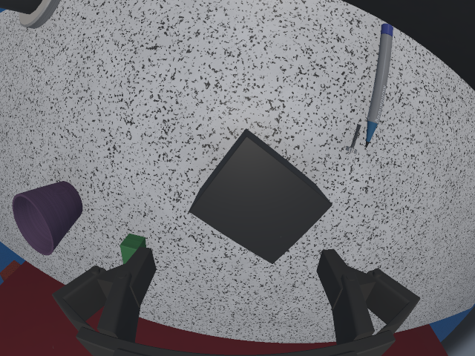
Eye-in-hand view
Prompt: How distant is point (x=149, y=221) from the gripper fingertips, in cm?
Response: 17.2cm

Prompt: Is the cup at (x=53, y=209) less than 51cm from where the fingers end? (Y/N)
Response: Y

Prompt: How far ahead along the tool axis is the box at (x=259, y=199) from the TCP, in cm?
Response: 7.0cm

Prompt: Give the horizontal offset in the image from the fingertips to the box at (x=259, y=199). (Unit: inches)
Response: 0.7in to the right

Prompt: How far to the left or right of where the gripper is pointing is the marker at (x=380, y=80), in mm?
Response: 143mm to the right

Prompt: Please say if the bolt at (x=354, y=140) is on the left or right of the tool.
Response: right

